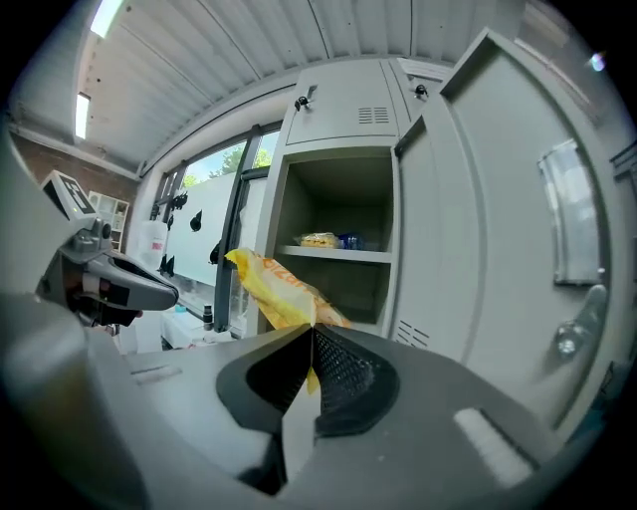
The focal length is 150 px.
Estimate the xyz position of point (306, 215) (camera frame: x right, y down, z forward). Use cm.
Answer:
(-4.2, -13.3, 55.1)

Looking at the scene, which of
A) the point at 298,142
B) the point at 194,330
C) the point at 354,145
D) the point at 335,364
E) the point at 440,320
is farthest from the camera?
the point at 194,330

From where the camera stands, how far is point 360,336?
0.277 feet

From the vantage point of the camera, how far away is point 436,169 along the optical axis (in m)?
0.14

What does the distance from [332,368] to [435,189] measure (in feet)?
0.71

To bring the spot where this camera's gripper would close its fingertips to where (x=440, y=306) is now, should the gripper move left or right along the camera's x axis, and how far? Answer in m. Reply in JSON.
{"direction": "right", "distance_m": 0.135}

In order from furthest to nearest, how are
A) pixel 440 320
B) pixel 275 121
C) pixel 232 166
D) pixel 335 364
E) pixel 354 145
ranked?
pixel 232 166
pixel 275 121
pixel 354 145
pixel 440 320
pixel 335 364

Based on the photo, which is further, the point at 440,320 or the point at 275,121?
the point at 275,121

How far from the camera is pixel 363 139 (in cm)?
26.2

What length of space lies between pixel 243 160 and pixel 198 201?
863mm

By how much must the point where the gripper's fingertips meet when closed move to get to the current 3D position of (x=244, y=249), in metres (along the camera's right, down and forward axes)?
(-0.065, -0.055, 0.033)

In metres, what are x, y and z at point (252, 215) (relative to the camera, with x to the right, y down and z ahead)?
(-0.575, -0.317, 1.256)

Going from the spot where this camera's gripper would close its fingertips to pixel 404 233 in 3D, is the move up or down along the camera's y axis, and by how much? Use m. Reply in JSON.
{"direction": "up", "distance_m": 0.082}

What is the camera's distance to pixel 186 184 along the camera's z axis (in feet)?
5.85

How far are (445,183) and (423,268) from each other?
10.6cm

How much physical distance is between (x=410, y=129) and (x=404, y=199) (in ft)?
0.39

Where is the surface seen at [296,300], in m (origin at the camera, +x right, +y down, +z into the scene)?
(-0.018, 0.041, 0.123)

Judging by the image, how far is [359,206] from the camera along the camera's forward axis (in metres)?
0.65

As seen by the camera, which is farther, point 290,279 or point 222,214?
point 222,214

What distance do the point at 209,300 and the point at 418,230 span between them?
1790mm

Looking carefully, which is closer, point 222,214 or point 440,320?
point 440,320

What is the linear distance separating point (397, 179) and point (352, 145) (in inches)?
4.65

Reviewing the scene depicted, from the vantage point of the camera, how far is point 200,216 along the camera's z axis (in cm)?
149.2

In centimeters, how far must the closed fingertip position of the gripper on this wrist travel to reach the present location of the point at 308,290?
2.8

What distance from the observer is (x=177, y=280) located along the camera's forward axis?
159.3 centimetres

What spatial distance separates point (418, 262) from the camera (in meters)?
0.18

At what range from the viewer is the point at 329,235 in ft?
1.11
